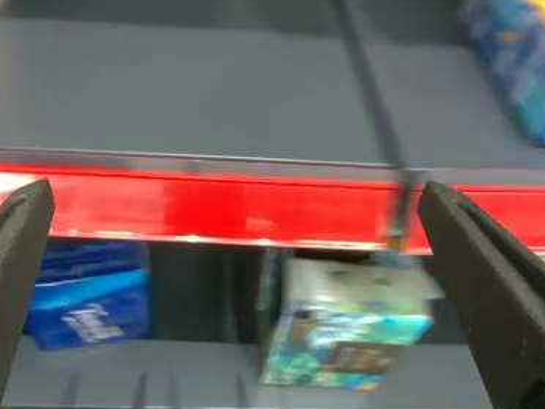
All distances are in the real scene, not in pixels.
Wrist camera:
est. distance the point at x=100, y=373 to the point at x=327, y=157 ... 460 mm
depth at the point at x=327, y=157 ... 273 mm
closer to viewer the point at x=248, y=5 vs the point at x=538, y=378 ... the point at x=538, y=378
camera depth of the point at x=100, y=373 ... 580 mm
